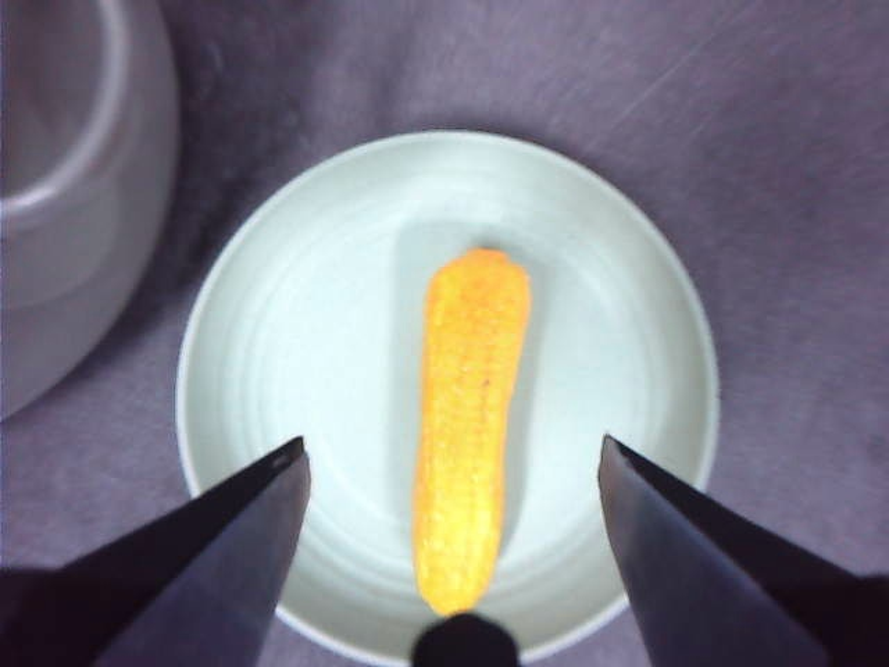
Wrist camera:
Tell me if the tool tip is pointed at the corn seen at (x=471, y=418) with no more than 0.68 inches of miss. Yes or no?
=> no
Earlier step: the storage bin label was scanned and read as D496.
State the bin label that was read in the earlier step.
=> The bin label was read as D496.
Is the plate seen at (x=279, y=335) found on the right side of the jaws from the camera's view? Yes or no?
=> no
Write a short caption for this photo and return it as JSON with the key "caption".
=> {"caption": "A yellow-orange ear of corn on a pale green plate, seen between gripper fingers"}
How much more forward travel do the fingers need to be level with the corn seen at (x=471, y=418), in inches? Digits only.
=> 3.1
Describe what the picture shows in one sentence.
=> A yellow-orange ear of corn lies on a round, pale green plate on a dark purplish-grey surface, with dark gripper fingers in the foreground and part of a grey container at the upper left.
